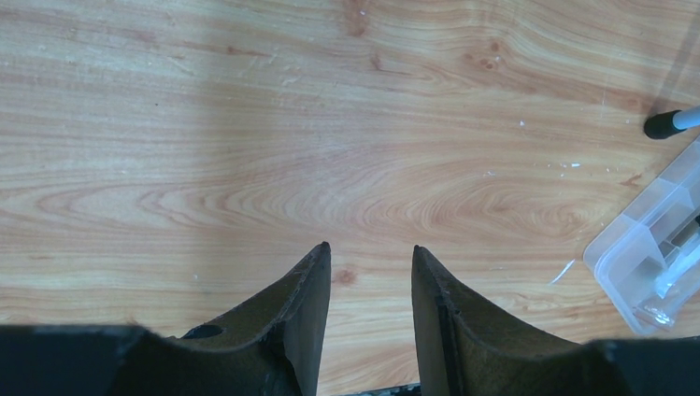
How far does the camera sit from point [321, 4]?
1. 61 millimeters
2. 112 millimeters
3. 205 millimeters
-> 3.
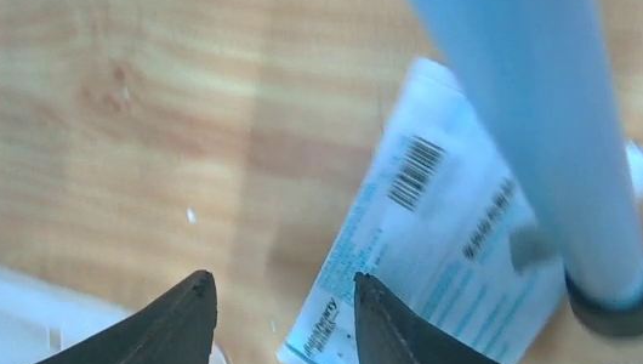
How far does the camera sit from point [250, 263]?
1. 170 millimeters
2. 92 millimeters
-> 1.
